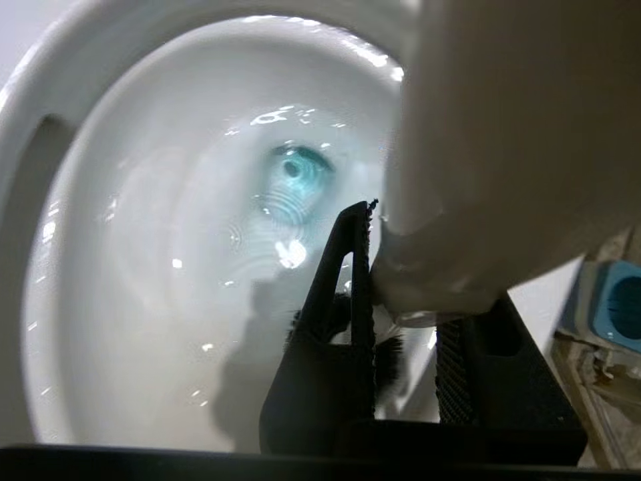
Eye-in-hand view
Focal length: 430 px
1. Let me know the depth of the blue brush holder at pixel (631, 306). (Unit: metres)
It's roughly 0.526m from the lens.
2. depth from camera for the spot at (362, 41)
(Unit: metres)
0.316m from the camera.
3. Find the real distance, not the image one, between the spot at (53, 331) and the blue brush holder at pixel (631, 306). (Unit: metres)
About 0.624m.
